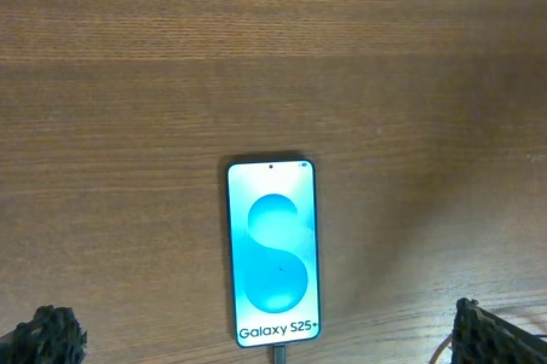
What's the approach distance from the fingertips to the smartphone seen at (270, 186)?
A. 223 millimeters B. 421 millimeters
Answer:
A
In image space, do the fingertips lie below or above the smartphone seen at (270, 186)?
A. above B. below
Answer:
B
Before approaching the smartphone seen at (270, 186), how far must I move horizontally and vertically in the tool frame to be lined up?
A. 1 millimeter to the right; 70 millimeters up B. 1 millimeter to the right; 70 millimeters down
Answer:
B
